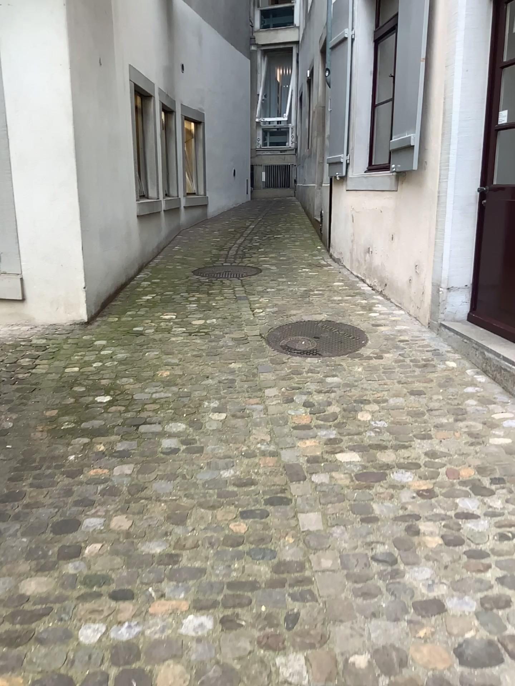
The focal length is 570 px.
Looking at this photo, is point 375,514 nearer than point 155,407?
Yes

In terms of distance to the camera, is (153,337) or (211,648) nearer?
(211,648)

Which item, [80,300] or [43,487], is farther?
[80,300]

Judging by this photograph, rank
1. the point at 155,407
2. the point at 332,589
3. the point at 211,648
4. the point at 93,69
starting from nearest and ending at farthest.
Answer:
the point at 211,648 < the point at 332,589 < the point at 155,407 < the point at 93,69

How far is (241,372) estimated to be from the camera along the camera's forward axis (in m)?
3.54

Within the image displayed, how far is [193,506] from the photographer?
2297 mm

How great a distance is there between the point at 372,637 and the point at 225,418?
148 cm

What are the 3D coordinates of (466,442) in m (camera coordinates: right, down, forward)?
(0.99, 0.50, 2.68)

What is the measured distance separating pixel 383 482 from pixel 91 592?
122 cm

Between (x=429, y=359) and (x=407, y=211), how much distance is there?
1399mm

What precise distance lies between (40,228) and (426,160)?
9.65 feet

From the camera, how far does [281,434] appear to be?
2830 millimetres

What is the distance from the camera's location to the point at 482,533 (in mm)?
2094

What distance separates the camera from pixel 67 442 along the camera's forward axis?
281cm

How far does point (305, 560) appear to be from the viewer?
2.00m

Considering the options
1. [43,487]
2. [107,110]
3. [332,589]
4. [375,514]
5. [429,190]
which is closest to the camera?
[332,589]

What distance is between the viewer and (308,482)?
2434mm

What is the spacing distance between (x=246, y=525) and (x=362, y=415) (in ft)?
3.37

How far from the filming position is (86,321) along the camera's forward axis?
180 inches

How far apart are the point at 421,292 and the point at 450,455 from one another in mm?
1877

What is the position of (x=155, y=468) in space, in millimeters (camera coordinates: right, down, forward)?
(-452, 599, 2561)

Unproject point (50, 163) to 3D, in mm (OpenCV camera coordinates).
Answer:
(-1534, -1286, 4270)

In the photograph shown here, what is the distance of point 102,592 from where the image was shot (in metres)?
1.89
